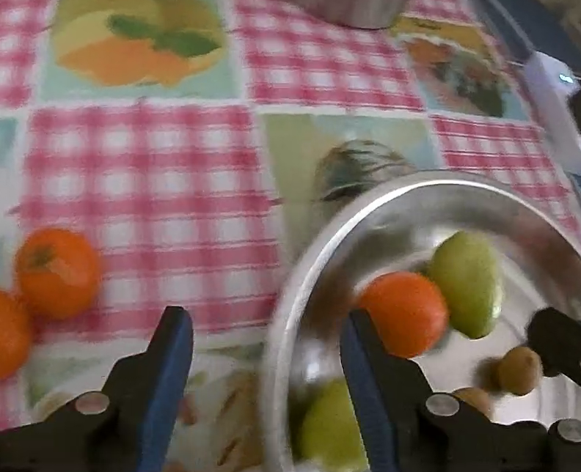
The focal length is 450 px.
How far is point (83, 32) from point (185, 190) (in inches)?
4.95

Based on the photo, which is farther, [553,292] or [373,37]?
[373,37]

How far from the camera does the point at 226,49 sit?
0.258 metres

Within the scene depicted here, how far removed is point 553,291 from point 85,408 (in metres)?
0.270

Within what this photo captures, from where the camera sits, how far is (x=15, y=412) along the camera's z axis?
147 mm

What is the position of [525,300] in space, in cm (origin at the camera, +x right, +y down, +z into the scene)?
(14.4, 4.2, 24.8)

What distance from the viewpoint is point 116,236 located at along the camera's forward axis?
19.2cm

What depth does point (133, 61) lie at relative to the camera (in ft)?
0.766

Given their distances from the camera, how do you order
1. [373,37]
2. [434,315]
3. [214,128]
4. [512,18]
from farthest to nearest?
[512,18] → [373,37] → [214,128] → [434,315]

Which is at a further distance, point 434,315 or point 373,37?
point 373,37

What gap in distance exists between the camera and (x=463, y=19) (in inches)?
14.87

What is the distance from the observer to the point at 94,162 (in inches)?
8.00

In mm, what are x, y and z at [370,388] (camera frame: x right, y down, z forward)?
(18, 34, 94)

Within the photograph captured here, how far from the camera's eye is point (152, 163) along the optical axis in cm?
21.3

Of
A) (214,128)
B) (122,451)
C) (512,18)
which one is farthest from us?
(512,18)

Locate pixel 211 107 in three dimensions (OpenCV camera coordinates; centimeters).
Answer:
(-4.3, -7.1, 23.8)

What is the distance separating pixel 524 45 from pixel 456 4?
8.4 centimetres

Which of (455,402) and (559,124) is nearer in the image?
(455,402)

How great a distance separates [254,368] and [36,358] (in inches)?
3.66

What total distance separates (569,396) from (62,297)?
0.280 meters

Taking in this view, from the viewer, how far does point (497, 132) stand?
0.311m

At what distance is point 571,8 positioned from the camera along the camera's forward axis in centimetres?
51.3

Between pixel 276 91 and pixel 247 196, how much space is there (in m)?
0.075
